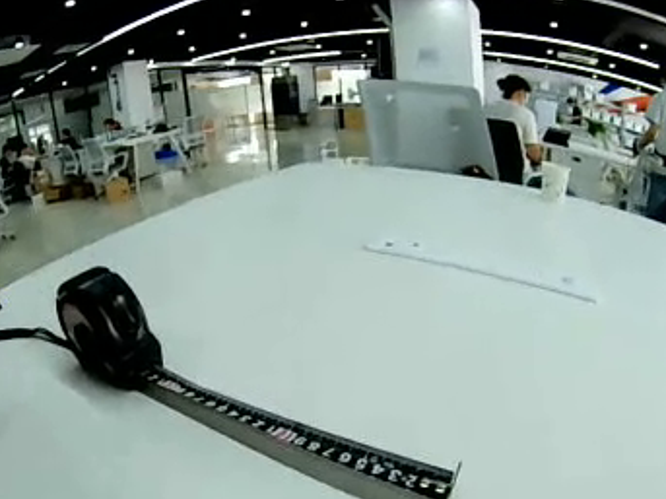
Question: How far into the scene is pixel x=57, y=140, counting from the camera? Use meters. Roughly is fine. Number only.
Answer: 4.9

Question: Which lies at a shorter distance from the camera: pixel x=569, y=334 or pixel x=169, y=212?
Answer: pixel x=569, y=334

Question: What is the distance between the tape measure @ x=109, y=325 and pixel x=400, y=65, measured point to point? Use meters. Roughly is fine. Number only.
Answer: 4.8

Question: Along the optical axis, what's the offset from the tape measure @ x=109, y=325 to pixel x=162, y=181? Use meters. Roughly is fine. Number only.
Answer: 4.3

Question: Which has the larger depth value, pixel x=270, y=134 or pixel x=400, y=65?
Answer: pixel x=270, y=134

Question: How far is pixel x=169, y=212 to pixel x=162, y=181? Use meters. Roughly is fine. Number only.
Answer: 4.2

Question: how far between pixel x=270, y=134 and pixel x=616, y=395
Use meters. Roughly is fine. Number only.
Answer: 5.4

